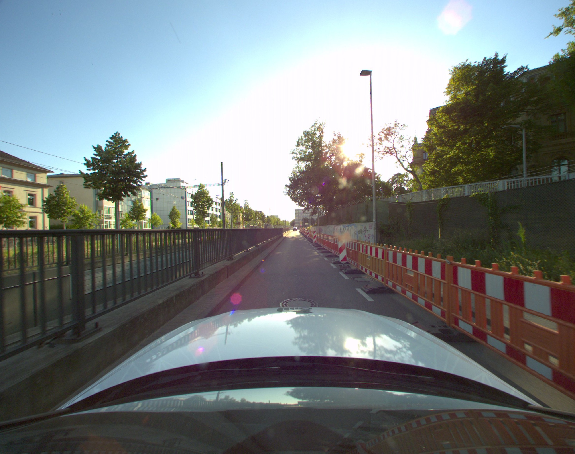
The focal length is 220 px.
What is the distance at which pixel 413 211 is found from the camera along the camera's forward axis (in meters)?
11.4

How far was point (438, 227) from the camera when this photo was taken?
936 centimetres

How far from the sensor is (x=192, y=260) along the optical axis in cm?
442

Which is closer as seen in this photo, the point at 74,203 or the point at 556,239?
the point at 556,239

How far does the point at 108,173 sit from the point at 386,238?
14392 mm

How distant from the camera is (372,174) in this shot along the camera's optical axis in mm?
12221

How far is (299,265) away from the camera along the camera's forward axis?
29.3ft

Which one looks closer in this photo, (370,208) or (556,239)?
(556,239)

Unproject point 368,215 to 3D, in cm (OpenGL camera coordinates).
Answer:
(663, 90, -1854)

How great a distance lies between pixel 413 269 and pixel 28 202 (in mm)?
53147

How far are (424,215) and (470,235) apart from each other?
3.32 meters

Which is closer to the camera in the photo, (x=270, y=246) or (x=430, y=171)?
(x=270, y=246)

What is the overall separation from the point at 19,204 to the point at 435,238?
148 ft

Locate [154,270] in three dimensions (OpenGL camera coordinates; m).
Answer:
(-2.01, -0.65, -3.17)

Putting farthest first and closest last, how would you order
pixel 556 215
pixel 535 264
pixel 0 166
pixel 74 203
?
pixel 0 166
pixel 74 203
pixel 556 215
pixel 535 264

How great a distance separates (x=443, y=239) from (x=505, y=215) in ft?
5.71

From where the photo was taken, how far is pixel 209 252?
5.33 meters

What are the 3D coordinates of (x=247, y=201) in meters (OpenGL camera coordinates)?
(-8.39, 4.60, -41.11)

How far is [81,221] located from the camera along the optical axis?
37.1 m

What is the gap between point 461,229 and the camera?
8079 millimetres

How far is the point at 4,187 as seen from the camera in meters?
31.0

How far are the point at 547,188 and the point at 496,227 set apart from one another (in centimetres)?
170

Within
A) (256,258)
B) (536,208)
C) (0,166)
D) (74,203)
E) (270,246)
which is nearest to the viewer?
(536,208)
